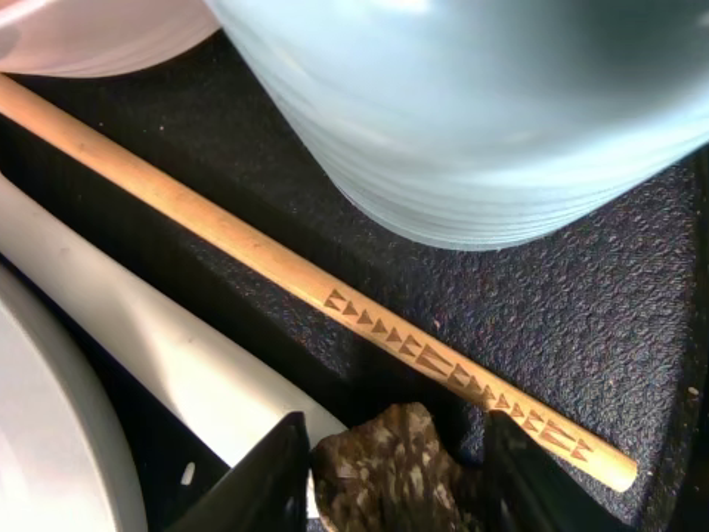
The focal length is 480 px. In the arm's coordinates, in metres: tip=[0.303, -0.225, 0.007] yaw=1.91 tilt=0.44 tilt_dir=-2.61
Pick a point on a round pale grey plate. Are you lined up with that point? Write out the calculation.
Round pale grey plate: at (2, 429)
Where the gripper would land: (396, 437)
Offset right in the picture ≈ -0.096 m
Offset up in the picture ≈ -0.007 m
Picture right, in the arm's axes = (cos(yaw), sin(yaw)) = (cos(1.91), sin(1.91)) = (-0.333, 0.943)
Picture up, in the arm's axes = (-sin(yaw), cos(yaw)) = (-0.943, -0.333)
Move = offset right × picture right + offset up × picture up = -0.096 × (-0.333, 0.943) + (-0.007) × (-0.943, -0.333) = (0.039, -0.088) m
New position = tip + move = (0.303, -0.225) + (0.039, -0.088) = (0.342, -0.313) m
Length of the move = √(0.039² + (-0.088)²) = 0.096 m
Lined up (within 0.02 m)? 0.096 ≥ 0.02, so no
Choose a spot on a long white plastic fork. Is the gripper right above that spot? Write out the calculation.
Long white plastic fork: at (121, 340)
Where the gripper would land: (396, 437)
Offset right in the picture ≈ -0.062 m
Offset up in the picture ≈ 0.017 m
Picture right, in the arm's axes = (cos(yaw), sin(yaw)) = (cos(1.91), sin(1.91)) = (-0.333, 0.943)
Picture up, in the arm's axes = (-sin(yaw), cos(yaw)) = (-0.943, -0.333)
Move = offset right × picture right + offset up × picture up = -0.062 × (-0.333, 0.943) + 0.017 × (-0.943, -0.333) = (0.005, -0.064) m
New position = tip + move = (0.303, -0.225) + (0.005, -0.064) = (0.308, -0.289) m
Length of the move = √(0.005² + (-0.064)²) = 0.064 m
Lined up (within 0.02 m)? 0.064 ≥ 0.02, so no
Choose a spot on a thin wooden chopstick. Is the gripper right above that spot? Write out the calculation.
Thin wooden chopstick: at (370, 319)
Where the gripper would land: (396, 437)
Offset right in the picture ≈ -0.007 m
Offset up in the picture ≈ 0.023 m
Picture right, in the arm's axes = (cos(yaw), sin(yaw)) = (cos(1.91), sin(1.91)) = (-0.333, 0.943)
Picture up, in the arm's axes = (-sin(yaw), cos(yaw)) = (-0.943, -0.333)
Move = offset right × picture right + offset up × picture up = -0.007 × (-0.333, 0.943) + 0.023 × (-0.943, -0.333) = (-0.019, -0.014) m
New position = tip + move = (0.303, -0.225) + (-0.019, -0.014) = (0.284, -0.239) m
Length of the move = √((-0.019)² + (-0.014)²) = 0.024 m
Lined up (within 0.02 m)? 0.024 ≥ 0.02, so no
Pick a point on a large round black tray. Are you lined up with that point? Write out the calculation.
Large round black tray: at (622, 281)
Where the gripper would land: (396, 437)
Offset right in the picture ≈ 0.046 m
Offset up in the picture ≈ 0.031 m
Picture right, in the arm's axes = (cos(yaw), sin(yaw)) = (cos(1.91), sin(1.91)) = (-0.333, 0.943)
Picture up, in the arm's axes = (-sin(yaw), cos(yaw)) = (-0.943, -0.333)
Move = offset right × picture right + offset up × picture up = 0.046 × (-0.333, 0.943) + 0.031 × (-0.943, -0.333) = (-0.045, 0.033) m
New position = tip + move = (0.303, -0.225) + (-0.045, 0.033) = (0.258, -0.192) m
Length of the move = √((-0.045)² + 0.033²) = 0.056 m
Lined up (within 0.02 m)? 0.056 ≥ 0.02, so no
